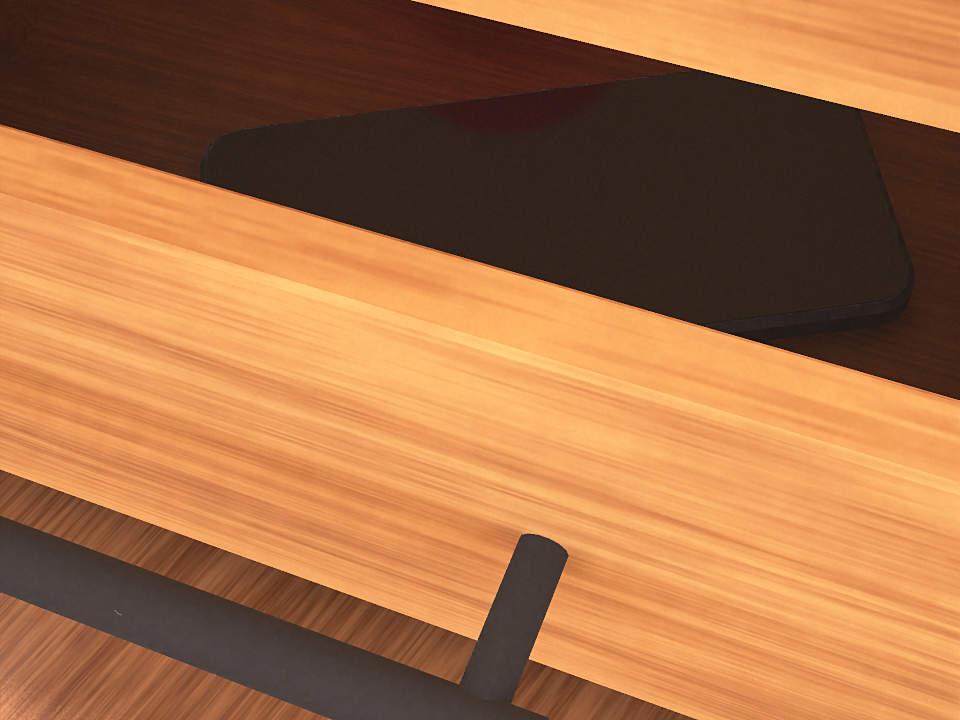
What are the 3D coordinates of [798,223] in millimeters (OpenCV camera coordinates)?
(67, -29, 296)

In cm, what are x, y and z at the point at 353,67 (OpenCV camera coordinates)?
(-3.1, -7.1, 33.8)

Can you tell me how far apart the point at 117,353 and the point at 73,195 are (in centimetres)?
3.5

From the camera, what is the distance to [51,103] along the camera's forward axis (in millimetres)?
338

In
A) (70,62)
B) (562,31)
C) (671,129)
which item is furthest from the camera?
(70,62)

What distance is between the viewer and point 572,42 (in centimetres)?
33.8

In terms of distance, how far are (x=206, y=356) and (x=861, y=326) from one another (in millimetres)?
147

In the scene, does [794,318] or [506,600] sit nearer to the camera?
[506,600]

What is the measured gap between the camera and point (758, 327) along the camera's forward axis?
284 millimetres

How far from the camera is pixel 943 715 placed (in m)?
0.207

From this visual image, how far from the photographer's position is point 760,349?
0.165m

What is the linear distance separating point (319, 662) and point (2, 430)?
99 millimetres

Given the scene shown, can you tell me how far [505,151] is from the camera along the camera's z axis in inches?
12.24

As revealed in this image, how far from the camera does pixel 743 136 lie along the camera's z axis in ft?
1.013

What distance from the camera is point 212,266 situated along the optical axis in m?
0.178

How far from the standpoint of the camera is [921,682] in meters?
0.200

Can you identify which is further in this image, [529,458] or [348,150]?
[348,150]

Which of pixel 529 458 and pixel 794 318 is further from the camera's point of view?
pixel 794 318

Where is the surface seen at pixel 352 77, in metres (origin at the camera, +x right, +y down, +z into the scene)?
(-0.031, -0.068, 0.337)

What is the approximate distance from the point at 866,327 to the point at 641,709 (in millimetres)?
91

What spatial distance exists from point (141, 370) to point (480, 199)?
0.110 m

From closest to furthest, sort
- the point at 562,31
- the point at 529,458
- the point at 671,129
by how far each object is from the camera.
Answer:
the point at 562,31 → the point at 529,458 → the point at 671,129

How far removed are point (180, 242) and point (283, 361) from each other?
0.077 feet
